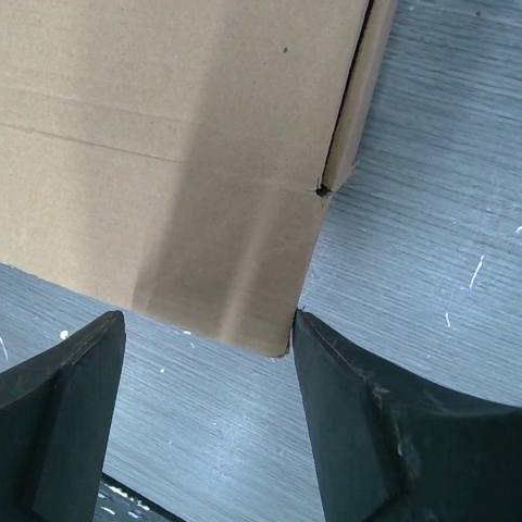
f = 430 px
1. Am I to the right of the cardboard at x=127, y=151, meaning I should slide left? Return a boolean.
True
2. Determine if the end effector, advanced 7.7 centimeters along its pointing direction, would still be short of the cardboard at x=127, y=151. Return a boolean.
False
